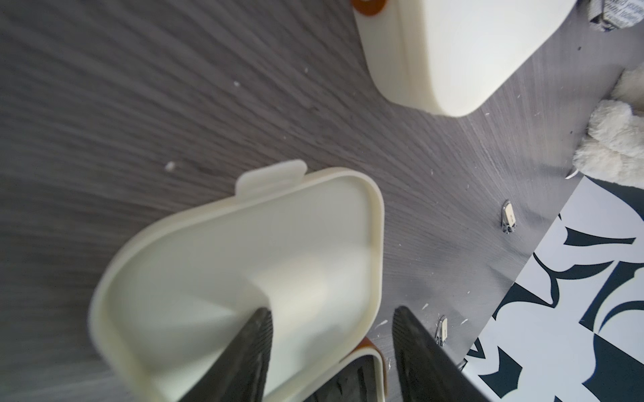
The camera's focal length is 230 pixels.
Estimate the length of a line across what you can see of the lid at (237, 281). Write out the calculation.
Physical size ≈ 12.7 cm
Endpoints: (100, 281), (381, 281)
Size in the image = 381 - 100 = 281 px
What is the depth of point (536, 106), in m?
0.194
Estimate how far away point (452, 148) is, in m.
0.141
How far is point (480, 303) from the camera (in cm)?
41.8
